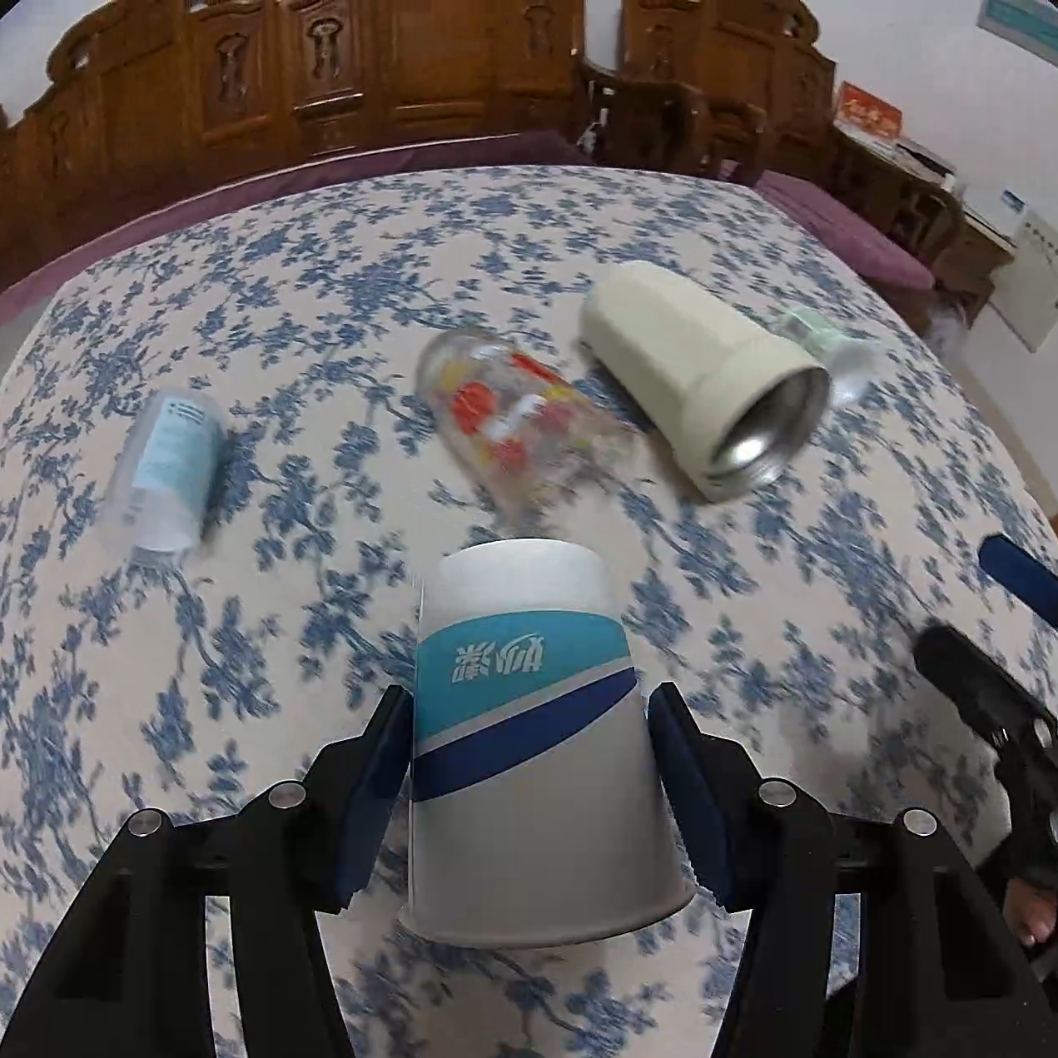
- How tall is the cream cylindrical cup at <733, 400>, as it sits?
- approximately 88 mm
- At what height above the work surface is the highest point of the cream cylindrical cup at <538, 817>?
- approximately 109 mm
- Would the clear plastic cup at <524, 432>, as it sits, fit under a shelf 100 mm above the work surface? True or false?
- true
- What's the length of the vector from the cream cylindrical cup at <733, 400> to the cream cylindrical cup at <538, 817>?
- approximately 180 mm
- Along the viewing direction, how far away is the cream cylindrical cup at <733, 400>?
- approximately 196 mm
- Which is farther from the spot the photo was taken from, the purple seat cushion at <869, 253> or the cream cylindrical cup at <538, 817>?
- the purple seat cushion
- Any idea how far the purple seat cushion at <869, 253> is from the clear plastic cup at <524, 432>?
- approximately 1082 mm
